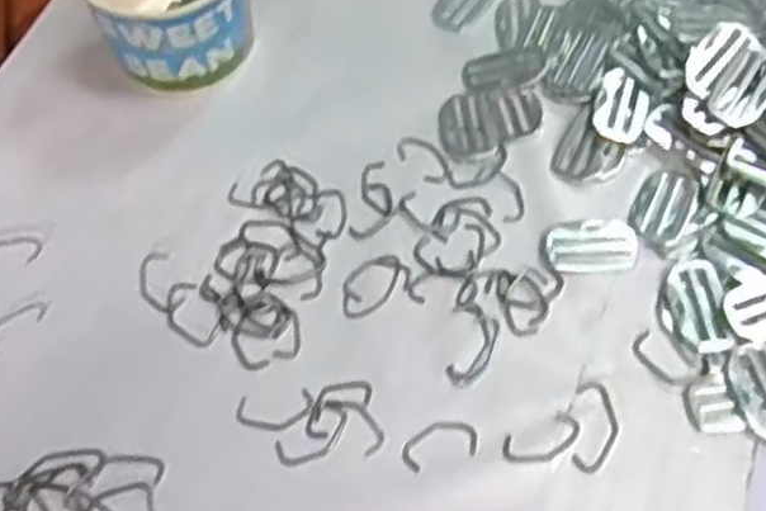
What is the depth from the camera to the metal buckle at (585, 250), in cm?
48.2
